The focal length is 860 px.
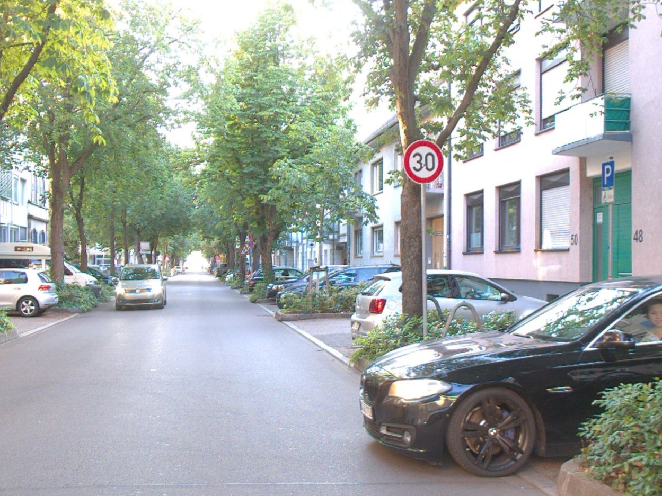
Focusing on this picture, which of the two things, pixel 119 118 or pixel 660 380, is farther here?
pixel 119 118

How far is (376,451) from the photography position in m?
7.28

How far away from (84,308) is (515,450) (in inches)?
1011

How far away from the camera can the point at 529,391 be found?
6.55 metres

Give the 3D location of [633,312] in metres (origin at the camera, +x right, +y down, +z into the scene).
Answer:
(2.88, 0.58, 8.23)

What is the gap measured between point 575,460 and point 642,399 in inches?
36.0

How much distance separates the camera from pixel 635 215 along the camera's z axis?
59.4ft

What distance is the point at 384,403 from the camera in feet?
22.3

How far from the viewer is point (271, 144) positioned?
38.9 meters

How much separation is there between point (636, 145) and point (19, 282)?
62.4 feet

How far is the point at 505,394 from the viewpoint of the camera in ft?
21.3

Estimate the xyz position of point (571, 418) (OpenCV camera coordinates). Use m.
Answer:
(2.02, 1.37, 7.23)

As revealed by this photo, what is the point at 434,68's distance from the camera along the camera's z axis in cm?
1449

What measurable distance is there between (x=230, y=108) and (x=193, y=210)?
4587 centimetres

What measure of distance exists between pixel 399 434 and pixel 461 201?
23787mm

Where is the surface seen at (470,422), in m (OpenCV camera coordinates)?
(1.07, 1.28, 6.57)

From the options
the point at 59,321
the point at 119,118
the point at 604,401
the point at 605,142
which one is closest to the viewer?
the point at 604,401

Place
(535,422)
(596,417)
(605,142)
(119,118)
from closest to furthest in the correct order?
1. (596,417)
2. (535,422)
3. (605,142)
4. (119,118)

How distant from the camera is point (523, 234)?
79.9 ft

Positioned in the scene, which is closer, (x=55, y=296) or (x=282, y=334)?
(x=282, y=334)

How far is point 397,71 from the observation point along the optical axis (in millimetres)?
11843

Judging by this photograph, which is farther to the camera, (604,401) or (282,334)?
(282,334)

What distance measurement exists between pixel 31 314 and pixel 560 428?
23458 mm
